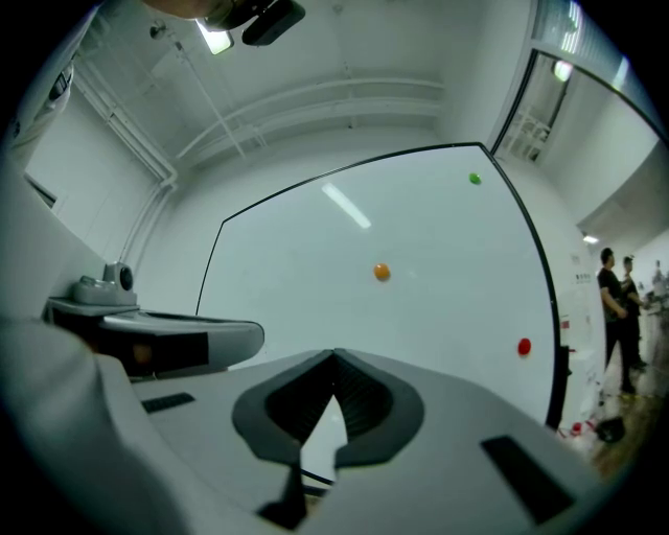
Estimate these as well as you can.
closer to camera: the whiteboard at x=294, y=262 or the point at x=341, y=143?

whiteboard at x=294, y=262

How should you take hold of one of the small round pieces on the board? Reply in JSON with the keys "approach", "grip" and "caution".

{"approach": "move in slowly, facing the board, with the jaws open on either side of the piece", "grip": "close gently around its edges, then pull it straight away from the board", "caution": "avoid pushing hard against or scraping the board"}

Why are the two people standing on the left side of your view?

They're actually standing on the right side of the view, not the left.

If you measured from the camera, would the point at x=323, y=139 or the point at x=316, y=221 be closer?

point at x=316, y=221

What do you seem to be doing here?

You seem to be working at a board with small round coloured pieces on it, perhaps to place, move or remove them.

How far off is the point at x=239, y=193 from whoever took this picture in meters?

1.46

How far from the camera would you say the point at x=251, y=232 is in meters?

0.58

